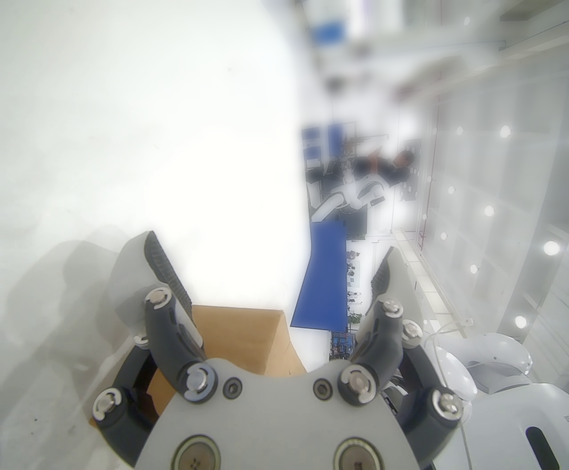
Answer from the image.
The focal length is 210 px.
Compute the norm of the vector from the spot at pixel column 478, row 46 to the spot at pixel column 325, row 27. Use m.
roughly 2.96 m
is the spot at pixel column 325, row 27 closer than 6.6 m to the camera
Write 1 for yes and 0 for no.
1
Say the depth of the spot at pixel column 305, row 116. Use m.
roughly 3.86 m
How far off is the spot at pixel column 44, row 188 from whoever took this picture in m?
roughly 0.08 m
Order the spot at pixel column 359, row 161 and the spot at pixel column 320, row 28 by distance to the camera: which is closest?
the spot at pixel column 359, row 161
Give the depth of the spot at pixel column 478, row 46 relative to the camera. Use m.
roughly 3.46 m
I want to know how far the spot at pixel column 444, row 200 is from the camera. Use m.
roughly 5.67 m
